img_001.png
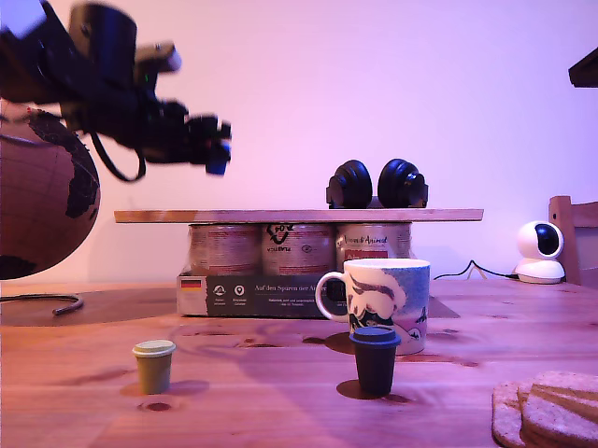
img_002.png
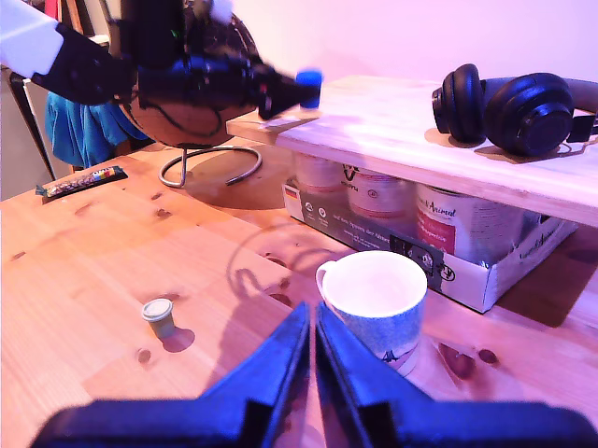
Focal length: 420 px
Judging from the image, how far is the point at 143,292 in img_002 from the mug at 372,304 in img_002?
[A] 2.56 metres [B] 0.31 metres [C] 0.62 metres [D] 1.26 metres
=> [B]
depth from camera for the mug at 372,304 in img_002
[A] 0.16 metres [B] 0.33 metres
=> [B]
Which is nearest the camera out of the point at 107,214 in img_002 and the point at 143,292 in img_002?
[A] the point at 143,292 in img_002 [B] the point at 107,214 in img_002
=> [A]
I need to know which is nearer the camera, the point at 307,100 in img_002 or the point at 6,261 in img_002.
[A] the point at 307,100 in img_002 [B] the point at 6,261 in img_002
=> [A]
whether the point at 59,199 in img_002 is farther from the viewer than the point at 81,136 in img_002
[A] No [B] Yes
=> [A]
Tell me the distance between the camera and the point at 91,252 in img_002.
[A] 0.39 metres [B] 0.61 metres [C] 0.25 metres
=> [B]
